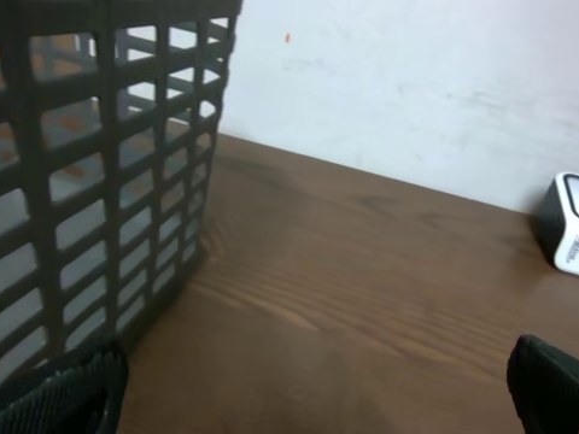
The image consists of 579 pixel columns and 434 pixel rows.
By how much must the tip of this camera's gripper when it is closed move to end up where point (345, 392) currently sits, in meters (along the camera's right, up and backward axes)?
(0.034, -0.092, -0.181)

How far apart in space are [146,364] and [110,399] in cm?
20.2

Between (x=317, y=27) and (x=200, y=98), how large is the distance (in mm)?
382

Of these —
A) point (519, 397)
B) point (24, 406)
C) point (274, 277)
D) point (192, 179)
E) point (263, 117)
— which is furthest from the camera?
point (263, 117)

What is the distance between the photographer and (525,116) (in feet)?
1.680

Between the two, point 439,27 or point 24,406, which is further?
point 439,27

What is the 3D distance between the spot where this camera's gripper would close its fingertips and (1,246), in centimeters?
11.2

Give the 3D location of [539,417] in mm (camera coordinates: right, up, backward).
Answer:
(54, -43, -80)

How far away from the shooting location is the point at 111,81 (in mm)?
153

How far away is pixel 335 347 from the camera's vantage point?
1.013 ft

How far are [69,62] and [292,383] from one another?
0.307m

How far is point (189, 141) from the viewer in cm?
24.5

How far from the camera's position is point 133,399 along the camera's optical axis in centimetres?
25.3

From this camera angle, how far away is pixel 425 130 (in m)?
0.565

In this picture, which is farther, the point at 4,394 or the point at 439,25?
the point at 439,25

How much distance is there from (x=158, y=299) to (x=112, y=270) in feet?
0.337

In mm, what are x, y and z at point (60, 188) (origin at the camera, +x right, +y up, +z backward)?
(-210, 26, -377)

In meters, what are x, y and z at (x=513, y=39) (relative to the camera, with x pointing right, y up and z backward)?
(0.288, 0.229, -0.479)

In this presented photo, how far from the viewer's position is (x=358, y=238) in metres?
0.448

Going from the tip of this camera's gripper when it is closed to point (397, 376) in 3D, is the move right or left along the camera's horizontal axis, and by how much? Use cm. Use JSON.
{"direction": "right", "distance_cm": 7.6}

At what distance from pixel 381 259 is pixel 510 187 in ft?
0.940

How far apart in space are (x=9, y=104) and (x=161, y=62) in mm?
77

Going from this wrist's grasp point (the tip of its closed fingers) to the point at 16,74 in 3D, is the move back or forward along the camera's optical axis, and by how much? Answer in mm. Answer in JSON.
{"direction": "forward", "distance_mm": 21}

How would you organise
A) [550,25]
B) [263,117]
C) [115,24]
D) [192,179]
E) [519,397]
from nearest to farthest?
[519,397] < [115,24] < [192,179] < [550,25] < [263,117]

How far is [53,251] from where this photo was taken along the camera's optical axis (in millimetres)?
161

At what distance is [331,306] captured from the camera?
0.347 meters

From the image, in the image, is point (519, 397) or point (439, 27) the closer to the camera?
point (519, 397)
